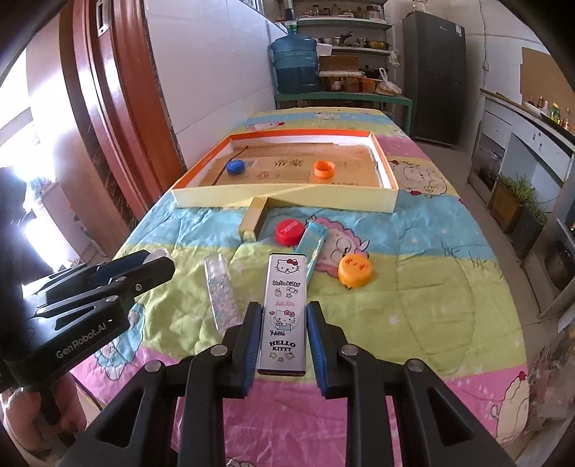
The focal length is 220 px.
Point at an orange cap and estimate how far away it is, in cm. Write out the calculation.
Position in the image: (354, 271)
Opposite edges: (337, 270), (372, 270)
Apparent span = 372 - 337 = 35 px
Real span ~ 3.0 cm
Depth = focal length * real span / apparent span = 220 * 3.0 / 35 = 18.9 cm
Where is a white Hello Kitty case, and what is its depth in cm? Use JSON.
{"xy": [282, 346], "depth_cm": 10.6}
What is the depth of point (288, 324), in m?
0.11
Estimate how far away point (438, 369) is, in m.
0.12
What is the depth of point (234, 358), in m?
0.08
